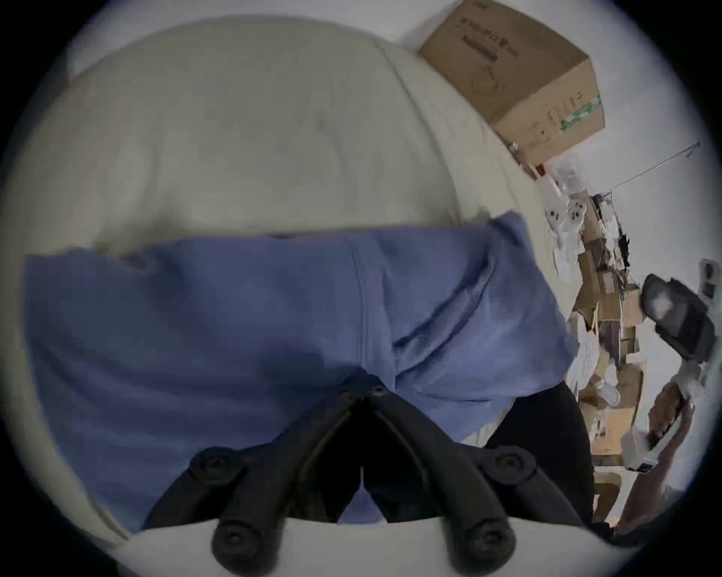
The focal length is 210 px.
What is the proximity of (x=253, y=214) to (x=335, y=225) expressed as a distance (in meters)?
0.048

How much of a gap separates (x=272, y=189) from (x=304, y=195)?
0.065ft

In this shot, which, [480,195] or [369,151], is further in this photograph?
[480,195]

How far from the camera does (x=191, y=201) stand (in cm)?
8.7

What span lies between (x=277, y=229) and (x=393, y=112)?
0.715 feet

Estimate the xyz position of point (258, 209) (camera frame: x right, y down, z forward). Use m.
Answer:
(-0.057, -0.044, 0.104)

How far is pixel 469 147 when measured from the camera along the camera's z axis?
265mm

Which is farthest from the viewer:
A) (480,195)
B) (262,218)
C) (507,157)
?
(507,157)

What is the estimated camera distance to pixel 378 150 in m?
0.159

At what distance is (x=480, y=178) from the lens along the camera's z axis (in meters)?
0.240

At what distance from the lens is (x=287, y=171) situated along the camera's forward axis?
11.7 cm

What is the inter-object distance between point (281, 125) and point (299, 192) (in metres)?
0.071

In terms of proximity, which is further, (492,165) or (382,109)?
(492,165)

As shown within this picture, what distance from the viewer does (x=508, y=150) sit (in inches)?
17.41

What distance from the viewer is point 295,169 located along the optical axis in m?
0.120

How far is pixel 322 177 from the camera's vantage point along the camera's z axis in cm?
12.7

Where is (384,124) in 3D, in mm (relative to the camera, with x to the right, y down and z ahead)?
(24, -171, 178)

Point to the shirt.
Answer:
[234, 331]
